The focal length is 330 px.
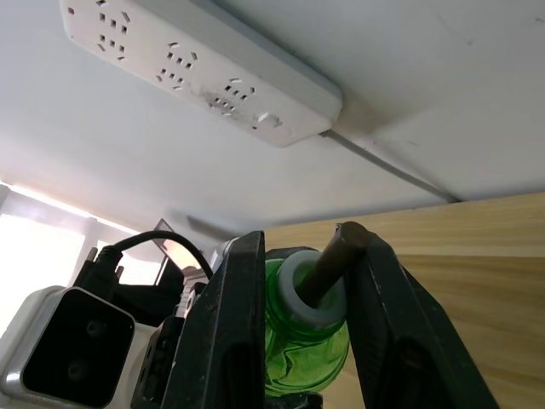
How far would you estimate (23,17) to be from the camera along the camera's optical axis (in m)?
0.279

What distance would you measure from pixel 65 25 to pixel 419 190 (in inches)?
12.63

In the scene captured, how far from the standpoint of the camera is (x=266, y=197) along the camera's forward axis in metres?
0.559

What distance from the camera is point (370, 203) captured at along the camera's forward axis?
416mm

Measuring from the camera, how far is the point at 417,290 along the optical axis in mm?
69

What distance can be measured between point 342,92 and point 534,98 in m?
0.110

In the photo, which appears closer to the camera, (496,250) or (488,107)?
(488,107)

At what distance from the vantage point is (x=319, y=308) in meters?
0.084

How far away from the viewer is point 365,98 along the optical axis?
0.756 ft

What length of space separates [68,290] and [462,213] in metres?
0.313

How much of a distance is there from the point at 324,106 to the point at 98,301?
17.4 centimetres

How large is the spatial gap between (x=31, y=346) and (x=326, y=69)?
0.210 meters

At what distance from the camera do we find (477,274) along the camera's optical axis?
0.890 ft

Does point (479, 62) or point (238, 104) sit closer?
point (479, 62)

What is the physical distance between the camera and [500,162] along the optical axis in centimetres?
24.5

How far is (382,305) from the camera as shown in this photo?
6.5 cm

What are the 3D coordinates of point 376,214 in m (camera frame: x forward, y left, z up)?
(0.416, -0.130, -0.011)

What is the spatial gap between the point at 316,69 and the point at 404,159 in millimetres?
122

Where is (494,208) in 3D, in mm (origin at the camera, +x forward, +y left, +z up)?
(282, -190, -2)

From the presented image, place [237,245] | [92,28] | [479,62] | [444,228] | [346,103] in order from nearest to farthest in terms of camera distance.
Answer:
[237,245] → [479,62] → [92,28] → [346,103] → [444,228]

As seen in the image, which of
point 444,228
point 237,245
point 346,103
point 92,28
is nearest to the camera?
point 237,245

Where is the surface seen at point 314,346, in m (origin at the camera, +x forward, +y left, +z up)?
(0.090, -0.011, -0.038)
